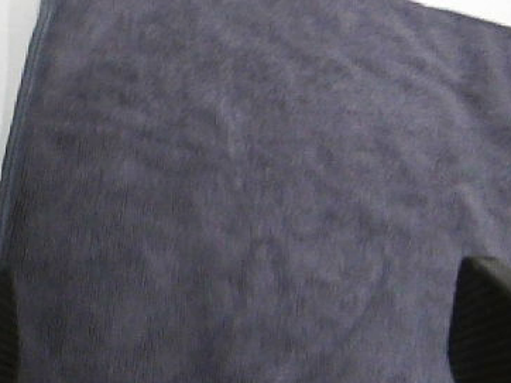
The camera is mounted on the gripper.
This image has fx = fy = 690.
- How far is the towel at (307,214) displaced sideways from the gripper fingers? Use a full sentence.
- Laterally, the towel at (307,214) lies away from the gripper tips by 37 millimeters right.
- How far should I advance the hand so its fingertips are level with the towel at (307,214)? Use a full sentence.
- Measured along the approach axis, the fingertips are short of the towel at (307,214) by 188 millimeters.
